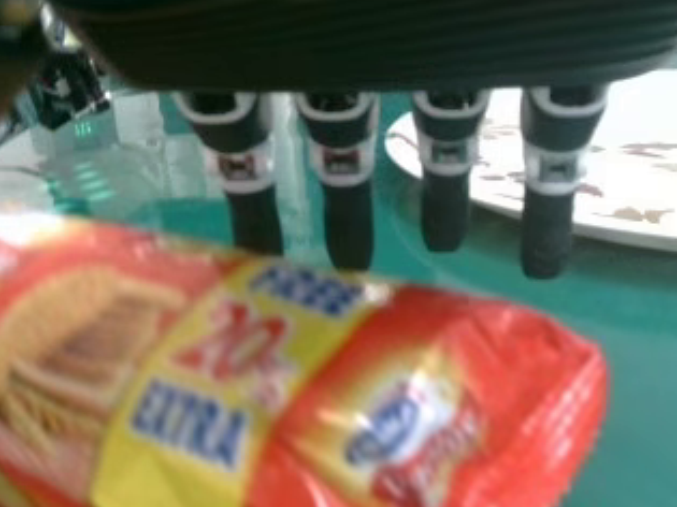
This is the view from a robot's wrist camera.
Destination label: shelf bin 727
What's the camera-distance offset of pixel x=622, y=357 beyond pixel x=7, y=258?
Answer:
5.9 cm.
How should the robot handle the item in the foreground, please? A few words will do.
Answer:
Grip gently to avoid crushing it.
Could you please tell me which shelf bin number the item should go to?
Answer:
The item should go to shelf bin 727.
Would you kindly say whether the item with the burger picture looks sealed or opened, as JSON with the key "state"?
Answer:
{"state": "sealed"}
Check whether the distance from the camera to pixel x=127, y=484 is below 5 cm. Return a boolean.
Answer:
False
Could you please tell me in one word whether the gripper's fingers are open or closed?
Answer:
Open
